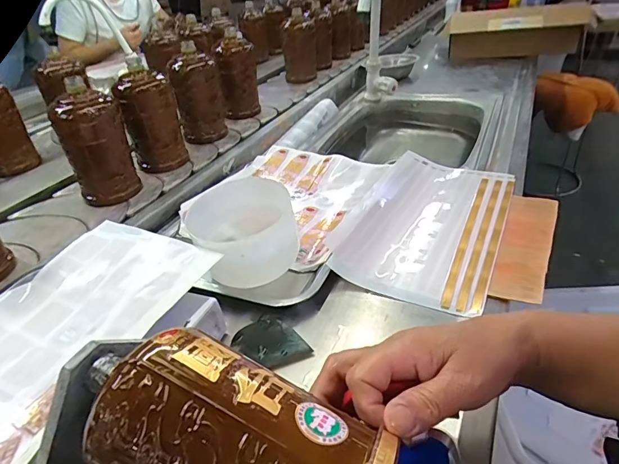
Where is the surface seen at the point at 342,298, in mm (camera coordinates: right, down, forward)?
(37, 74, 456)

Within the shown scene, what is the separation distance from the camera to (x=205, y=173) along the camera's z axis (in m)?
0.713

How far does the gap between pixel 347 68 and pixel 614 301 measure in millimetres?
973

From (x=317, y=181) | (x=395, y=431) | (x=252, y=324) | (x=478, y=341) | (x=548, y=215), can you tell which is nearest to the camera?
(x=395, y=431)

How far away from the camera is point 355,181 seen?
654 mm

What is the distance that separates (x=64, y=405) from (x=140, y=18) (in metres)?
1.978

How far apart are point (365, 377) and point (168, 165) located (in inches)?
24.31

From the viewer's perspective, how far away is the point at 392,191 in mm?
613

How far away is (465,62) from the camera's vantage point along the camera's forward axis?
1.451 metres

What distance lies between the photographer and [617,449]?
0.874ft

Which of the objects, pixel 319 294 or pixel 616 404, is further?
pixel 319 294

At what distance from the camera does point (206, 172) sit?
2.351ft

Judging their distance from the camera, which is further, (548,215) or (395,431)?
(548,215)

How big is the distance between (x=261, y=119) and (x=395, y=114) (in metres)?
0.376

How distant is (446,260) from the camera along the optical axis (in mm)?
480

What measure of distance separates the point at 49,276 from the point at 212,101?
48.7cm

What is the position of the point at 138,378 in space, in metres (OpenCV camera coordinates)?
(-0.088, 0.075, 0.209)

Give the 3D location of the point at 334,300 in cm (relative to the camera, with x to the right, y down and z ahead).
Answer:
(2.8, 7.6, 45.6)

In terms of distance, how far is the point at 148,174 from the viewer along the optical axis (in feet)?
2.385

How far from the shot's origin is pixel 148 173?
2.400 ft

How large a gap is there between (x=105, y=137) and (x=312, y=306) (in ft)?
1.321

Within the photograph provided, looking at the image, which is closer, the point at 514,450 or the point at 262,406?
the point at 262,406

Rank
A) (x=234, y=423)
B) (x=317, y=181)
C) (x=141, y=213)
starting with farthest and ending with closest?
1. (x=317, y=181)
2. (x=141, y=213)
3. (x=234, y=423)
